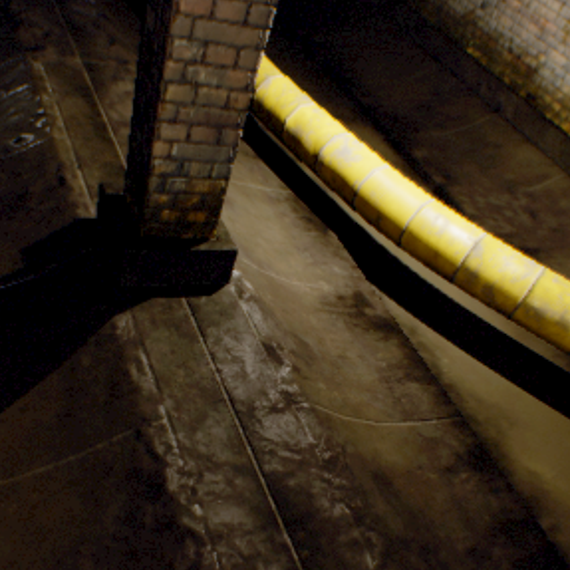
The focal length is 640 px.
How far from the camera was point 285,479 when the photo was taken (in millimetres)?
2713

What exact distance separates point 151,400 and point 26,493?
0.66 metres

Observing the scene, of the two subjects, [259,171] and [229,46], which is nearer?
[229,46]

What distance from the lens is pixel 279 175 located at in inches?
225

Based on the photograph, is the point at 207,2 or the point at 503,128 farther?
the point at 503,128

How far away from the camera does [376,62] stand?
8.75m

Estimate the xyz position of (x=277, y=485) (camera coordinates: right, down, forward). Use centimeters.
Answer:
(-4, 89, 268)

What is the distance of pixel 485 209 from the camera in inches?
252

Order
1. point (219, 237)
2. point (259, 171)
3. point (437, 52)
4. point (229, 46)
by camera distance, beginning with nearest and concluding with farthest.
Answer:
point (229, 46) < point (219, 237) < point (259, 171) < point (437, 52)

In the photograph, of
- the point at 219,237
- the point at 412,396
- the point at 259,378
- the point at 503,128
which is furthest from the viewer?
the point at 503,128

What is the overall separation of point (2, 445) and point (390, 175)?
10.9ft

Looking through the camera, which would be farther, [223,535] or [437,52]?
[437,52]

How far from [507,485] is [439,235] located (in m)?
1.82

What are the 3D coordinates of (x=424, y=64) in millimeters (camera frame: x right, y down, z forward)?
(1744, -2691, 8571)

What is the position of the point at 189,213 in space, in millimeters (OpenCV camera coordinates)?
(-507, -347, 3442)

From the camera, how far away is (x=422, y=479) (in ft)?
10.9

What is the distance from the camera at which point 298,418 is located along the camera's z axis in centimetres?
303

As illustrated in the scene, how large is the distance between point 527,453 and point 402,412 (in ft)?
3.17

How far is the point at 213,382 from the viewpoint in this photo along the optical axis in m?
3.06

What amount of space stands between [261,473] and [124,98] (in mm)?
3527

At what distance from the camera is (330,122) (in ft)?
17.6

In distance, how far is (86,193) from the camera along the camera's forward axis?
402 cm

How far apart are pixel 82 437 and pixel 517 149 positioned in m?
5.95
